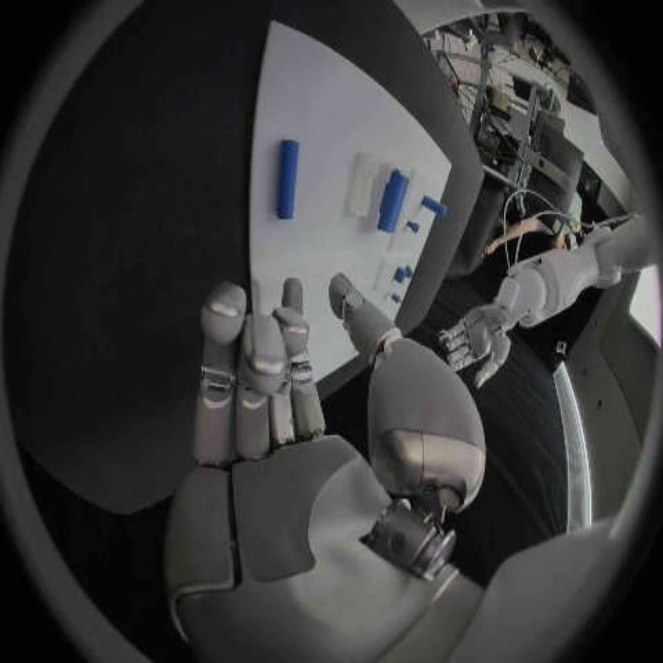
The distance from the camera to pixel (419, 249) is 0.35 m.
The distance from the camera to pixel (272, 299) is 0.19 m.
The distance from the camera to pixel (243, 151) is 0.10 m.
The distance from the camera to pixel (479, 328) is 0.32 m.
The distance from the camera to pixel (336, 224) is 0.18 m.
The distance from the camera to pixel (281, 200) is 0.12 m.
